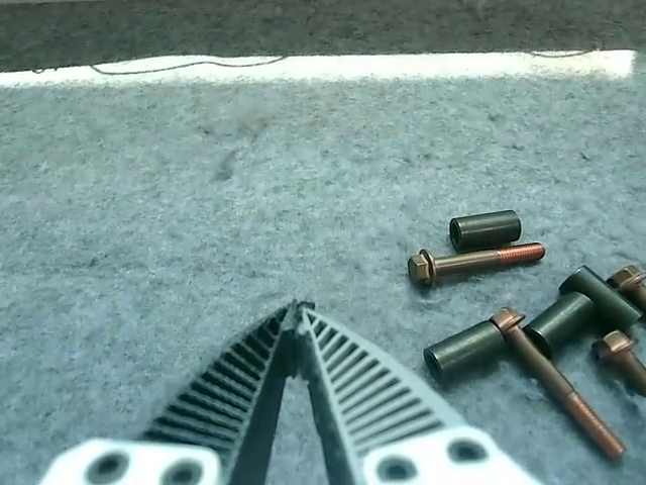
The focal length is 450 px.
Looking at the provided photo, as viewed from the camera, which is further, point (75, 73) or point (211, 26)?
point (211, 26)

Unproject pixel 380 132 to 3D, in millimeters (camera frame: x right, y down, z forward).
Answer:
(39, -75, 315)

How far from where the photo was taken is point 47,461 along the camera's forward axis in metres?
0.201

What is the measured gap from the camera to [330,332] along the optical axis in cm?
11.7

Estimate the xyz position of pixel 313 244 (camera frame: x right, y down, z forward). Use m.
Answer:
(-0.006, 0.002, 0.263)

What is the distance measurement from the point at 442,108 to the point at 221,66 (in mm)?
177

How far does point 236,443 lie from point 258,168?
0.767 ft

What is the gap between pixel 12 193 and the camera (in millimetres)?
295

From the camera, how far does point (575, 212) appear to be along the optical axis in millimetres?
269

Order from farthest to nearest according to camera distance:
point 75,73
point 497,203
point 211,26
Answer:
point 211,26 → point 75,73 → point 497,203

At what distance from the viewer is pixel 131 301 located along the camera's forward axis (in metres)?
0.246

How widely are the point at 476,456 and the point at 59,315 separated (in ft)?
0.773

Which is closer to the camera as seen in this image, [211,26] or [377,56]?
[377,56]

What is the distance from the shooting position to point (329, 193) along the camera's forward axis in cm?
28.4

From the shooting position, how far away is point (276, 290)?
24.5cm

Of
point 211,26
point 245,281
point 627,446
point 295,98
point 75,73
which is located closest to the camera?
point 627,446

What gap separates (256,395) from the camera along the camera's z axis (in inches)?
3.72

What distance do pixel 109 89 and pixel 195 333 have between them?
0.228m

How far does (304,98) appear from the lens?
33.8cm

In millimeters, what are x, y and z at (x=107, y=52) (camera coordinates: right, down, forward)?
(-181, -159, 383)

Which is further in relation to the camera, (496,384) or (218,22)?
(218,22)

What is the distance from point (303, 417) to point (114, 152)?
222 millimetres
